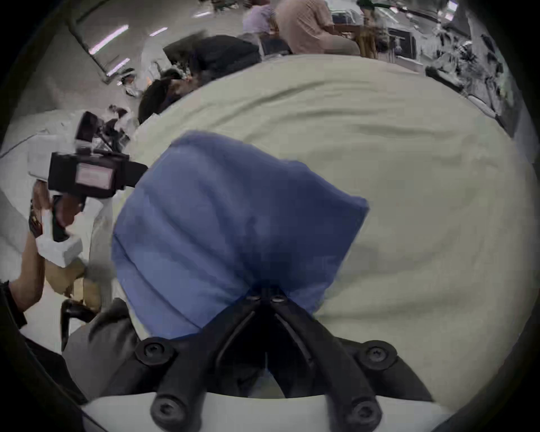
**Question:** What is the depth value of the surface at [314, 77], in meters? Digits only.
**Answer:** 0.232

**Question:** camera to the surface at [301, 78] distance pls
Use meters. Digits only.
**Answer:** 0.243

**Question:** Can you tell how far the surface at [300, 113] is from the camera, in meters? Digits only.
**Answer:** 0.187

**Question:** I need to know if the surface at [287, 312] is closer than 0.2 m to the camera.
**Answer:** Yes

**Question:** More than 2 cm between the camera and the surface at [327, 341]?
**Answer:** Yes

